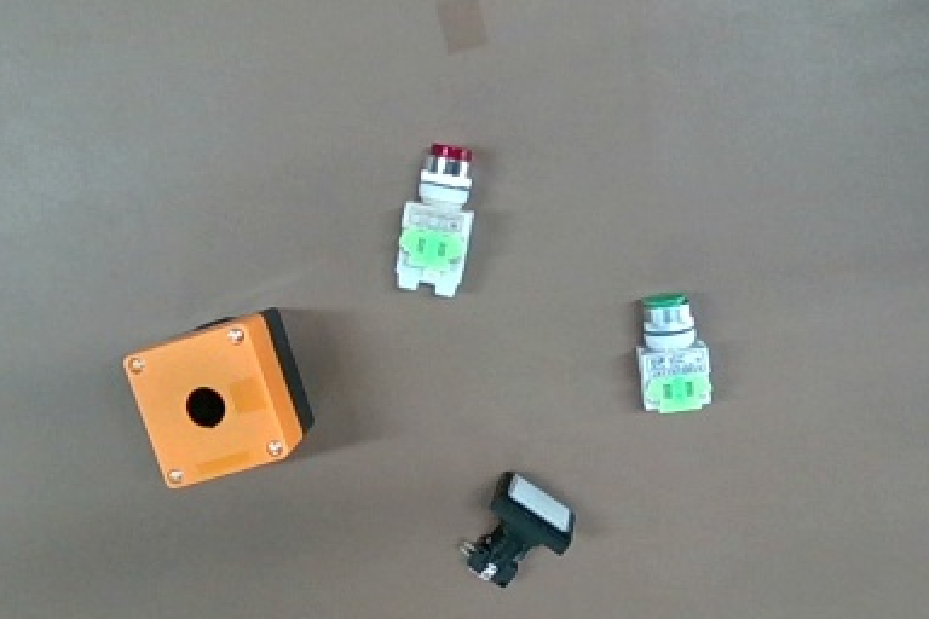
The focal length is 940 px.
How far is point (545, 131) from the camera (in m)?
0.530
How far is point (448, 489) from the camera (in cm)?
56.4
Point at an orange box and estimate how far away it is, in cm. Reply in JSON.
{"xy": [221, 388], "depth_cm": 49.5}
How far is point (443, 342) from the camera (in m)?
0.550
